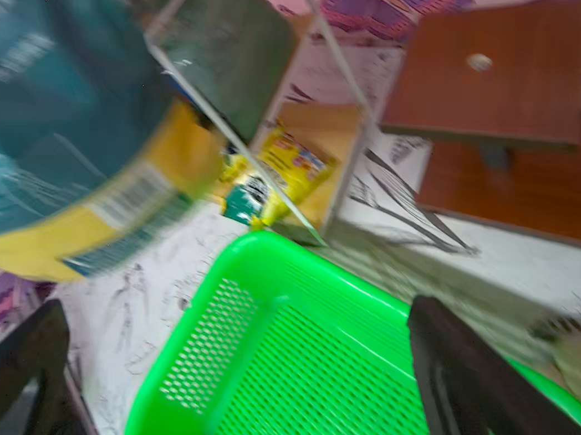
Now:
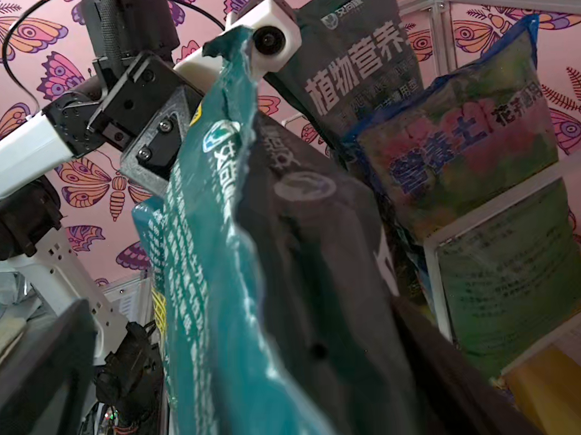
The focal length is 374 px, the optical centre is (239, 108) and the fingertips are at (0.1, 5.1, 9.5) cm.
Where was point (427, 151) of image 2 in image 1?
out of view
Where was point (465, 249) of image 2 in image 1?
[178, 35]
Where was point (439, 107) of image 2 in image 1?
out of view
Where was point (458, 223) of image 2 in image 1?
[160, 16]
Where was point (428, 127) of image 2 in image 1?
out of view
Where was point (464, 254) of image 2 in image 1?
[180, 39]
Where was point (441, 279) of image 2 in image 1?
[176, 68]
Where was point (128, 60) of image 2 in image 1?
out of view
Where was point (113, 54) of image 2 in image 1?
out of view
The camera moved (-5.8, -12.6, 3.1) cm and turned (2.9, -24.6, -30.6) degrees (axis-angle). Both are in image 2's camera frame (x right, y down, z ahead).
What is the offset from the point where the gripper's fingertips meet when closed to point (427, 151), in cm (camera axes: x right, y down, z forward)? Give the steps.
Match in image 1: out of view, so can't triangulate
Depth: about 29.2 cm
Right of the camera: about 14.7 cm
Down from the camera: about 3.2 cm
From the fingertips = (right, down, depth) - fingertips = (14.7, 3.2, 29.2) - (0.1, 5.1, 9.5) = (14.6, -1.9, 19.7) cm
Between the fingers? no
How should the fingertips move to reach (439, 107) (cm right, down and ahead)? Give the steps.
Match in image 1: out of view, so can't triangulate
Depth: about 29.6 cm
Right of the camera = (x - centre x) * depth / focal length = (439 - 239) * 29.6 / 374 = 15.8 cm
Down from the camera = (y - centre y) * depth / focal length = (107 - 108) * 29.6 / 374 = -0.1 cm
From the fingertips = (right, down, depth) - fingertips = (15.8, -0.1, 29.6) - (0.1, 5.1, 9.5) = (15.7, -5.2, 20.1) cm
Between the fingers? no
